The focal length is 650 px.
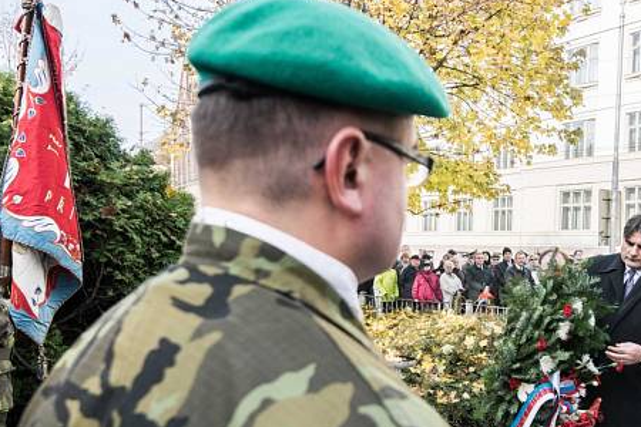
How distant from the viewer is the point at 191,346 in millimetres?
870

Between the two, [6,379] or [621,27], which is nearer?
[6,379]

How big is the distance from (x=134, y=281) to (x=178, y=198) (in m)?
1.32

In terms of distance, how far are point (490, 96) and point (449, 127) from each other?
1.08 m

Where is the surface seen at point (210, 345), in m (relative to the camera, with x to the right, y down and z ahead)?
(-0.14, 0.17, 0.86)

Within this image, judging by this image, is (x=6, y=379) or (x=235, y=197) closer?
(x=235, y=197)

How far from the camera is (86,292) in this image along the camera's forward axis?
6811 millimetres

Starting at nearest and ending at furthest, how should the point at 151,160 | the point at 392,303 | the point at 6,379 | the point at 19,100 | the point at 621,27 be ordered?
the point at 6,379 → the point at 19,100 → the point at 151,160 → the point at 392,303 → the point at 621,27

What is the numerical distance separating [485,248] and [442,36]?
30441 millimetres

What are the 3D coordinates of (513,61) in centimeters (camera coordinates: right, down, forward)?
(294, -231, 984)

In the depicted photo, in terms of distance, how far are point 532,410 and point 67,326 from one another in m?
4.67

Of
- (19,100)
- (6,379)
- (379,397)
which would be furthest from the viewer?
(19,100)

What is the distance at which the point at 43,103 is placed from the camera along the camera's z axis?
532 centimetres

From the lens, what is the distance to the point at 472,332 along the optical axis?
8724 millimetres

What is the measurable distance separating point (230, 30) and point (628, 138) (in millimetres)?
33618

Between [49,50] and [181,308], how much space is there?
5.02m

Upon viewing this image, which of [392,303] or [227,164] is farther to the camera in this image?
[392,303]

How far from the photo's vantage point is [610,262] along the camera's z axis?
4.42 metres

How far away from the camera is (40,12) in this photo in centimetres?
531

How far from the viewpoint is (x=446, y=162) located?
10.7 metres

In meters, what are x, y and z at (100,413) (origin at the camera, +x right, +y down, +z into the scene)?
(-0.30, 0.27, 0.92)

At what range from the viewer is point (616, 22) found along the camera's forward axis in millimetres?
31513

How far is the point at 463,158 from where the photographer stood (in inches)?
444
